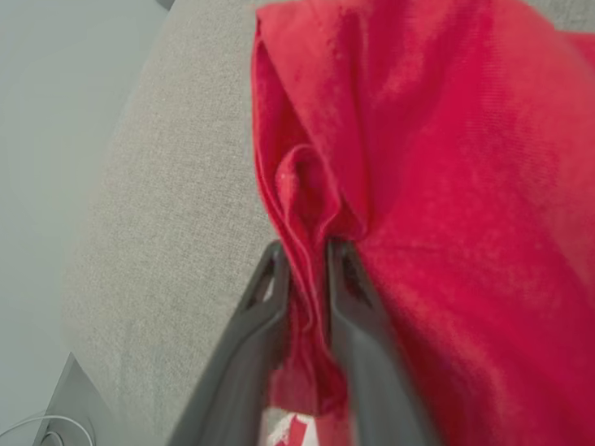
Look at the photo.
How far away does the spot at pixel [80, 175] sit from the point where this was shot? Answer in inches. 36 in
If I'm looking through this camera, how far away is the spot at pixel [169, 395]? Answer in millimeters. 230 mm
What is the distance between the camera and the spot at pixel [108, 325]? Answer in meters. 0.30 m
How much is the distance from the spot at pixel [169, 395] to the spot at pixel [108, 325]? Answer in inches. 4 in
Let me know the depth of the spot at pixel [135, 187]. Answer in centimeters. 34 cm
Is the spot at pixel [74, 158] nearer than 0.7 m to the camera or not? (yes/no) No
